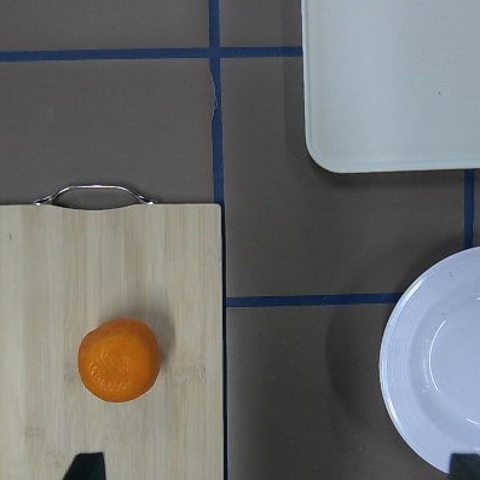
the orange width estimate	6.8 centimetres
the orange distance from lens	47.0 centimetres
